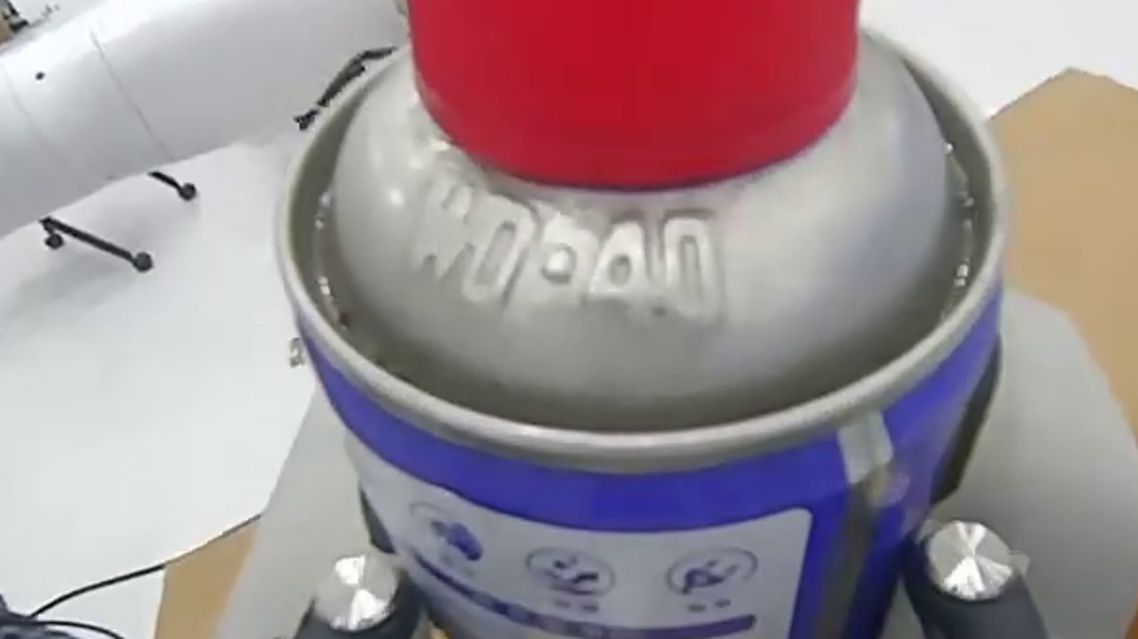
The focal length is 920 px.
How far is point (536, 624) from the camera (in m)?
0.081
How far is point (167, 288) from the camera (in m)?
2.356
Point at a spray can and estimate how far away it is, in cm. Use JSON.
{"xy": [649, 261], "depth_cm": 6.5}
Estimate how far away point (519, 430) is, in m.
0.065
